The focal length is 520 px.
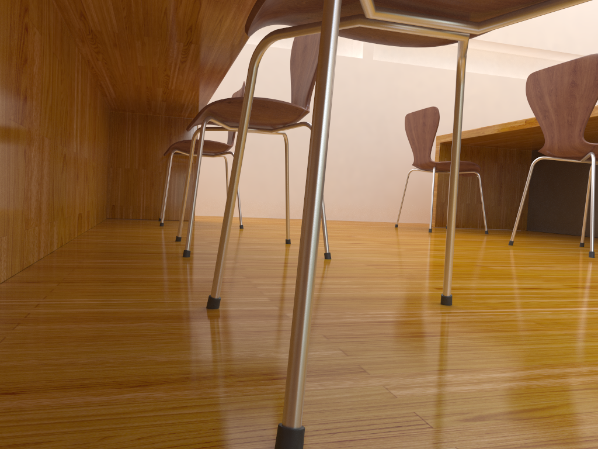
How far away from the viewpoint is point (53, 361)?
18.0 inches

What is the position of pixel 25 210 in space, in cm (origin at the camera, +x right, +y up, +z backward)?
(-50, 3, -95)

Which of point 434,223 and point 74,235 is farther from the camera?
point 434,223

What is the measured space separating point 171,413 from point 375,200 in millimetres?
3655

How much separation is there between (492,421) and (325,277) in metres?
0.66

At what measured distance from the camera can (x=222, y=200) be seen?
3625mm

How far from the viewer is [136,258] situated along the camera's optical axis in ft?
3.88

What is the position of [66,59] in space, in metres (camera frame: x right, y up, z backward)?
(-0.60, 0.42, -1.33)

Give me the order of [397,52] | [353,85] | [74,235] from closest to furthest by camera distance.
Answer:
1. [74,235]
2. [353,85]
3. [397,52]

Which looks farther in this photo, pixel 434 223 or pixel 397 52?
pixel 397 52

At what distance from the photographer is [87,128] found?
1803mm

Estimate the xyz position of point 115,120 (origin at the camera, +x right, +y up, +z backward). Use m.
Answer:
(-0.95, 0.54, -2.69)

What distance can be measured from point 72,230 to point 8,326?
1031 millimetres

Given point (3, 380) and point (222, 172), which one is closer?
point (3, 380)

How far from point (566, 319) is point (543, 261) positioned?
87 centimetres

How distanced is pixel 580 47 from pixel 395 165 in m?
1.98

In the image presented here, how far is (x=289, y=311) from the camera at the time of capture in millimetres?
699

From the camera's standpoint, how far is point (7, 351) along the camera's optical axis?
48cm

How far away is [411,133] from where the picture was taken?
3081mm

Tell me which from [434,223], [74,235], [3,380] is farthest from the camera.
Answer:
[434,223]

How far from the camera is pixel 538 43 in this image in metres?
4.25

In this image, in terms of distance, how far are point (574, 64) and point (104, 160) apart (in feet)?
6.59

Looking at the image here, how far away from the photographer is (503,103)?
4.19 m
